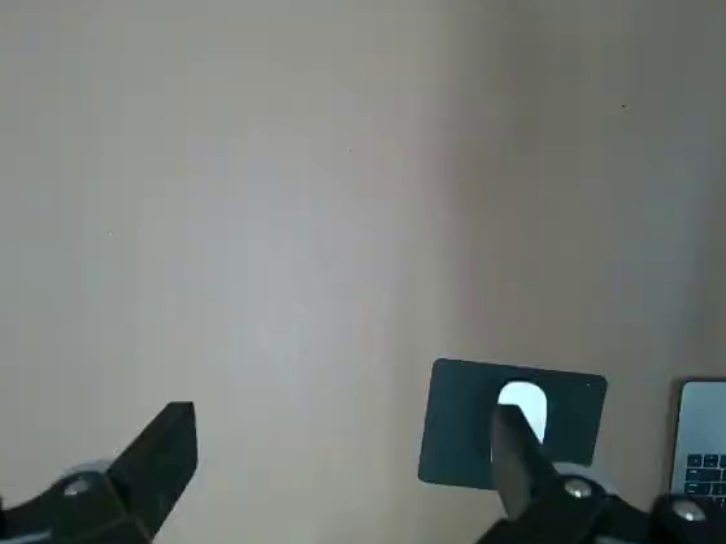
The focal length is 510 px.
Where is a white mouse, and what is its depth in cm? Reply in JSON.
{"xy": [524, 395], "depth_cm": 58.6}
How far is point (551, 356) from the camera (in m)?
0.59
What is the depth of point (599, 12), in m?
0.53
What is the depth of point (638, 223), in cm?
56.3
